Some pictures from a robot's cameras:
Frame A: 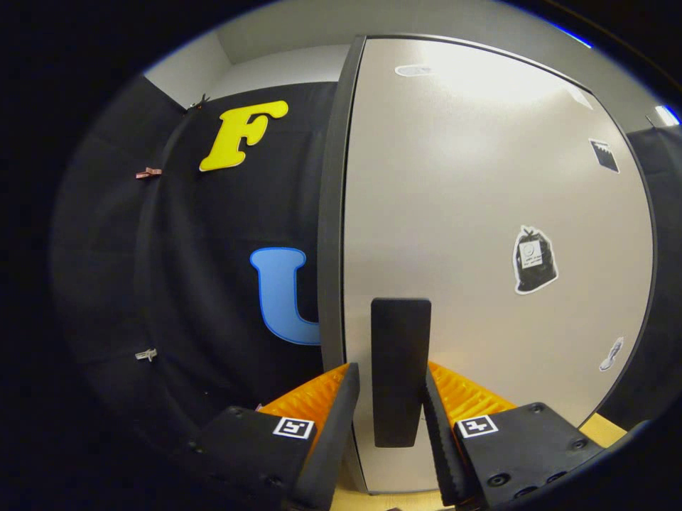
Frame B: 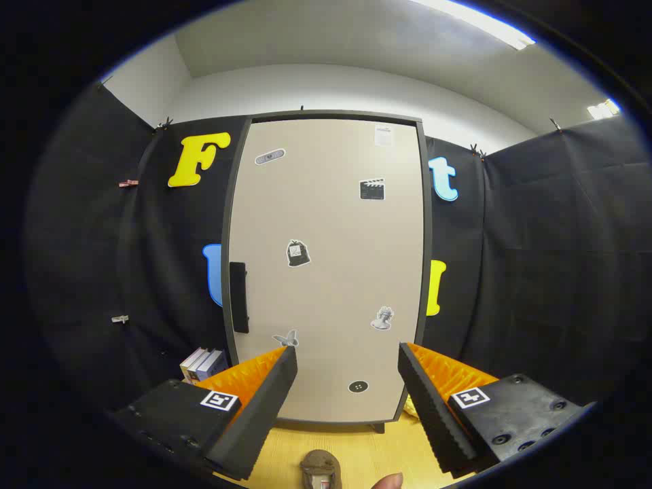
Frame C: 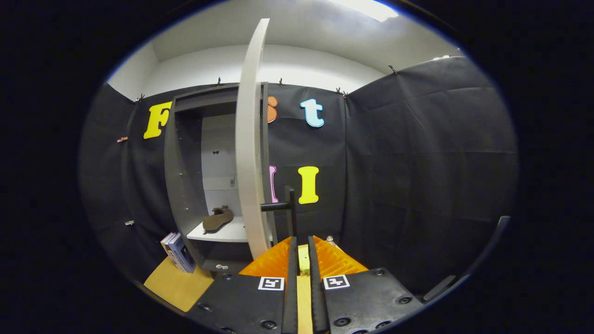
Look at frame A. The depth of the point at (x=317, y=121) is 65 cm.
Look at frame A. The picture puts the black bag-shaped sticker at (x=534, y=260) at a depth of 12 cm.
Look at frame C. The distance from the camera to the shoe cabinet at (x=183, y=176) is 49 cm.
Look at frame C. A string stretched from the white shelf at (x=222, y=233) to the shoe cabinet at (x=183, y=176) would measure 31 cm.
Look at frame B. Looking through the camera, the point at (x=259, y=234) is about 38 cm away.
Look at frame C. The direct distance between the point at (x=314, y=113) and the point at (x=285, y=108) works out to 25 cm.
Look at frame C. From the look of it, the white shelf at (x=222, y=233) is 49 cm from the camera.
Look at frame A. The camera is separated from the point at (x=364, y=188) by 13 cm.
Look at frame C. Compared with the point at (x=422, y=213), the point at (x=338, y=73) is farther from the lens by 69 cm.
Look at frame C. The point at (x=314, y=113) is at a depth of 118 cm.
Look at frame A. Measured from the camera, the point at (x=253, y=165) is 66 cm away.
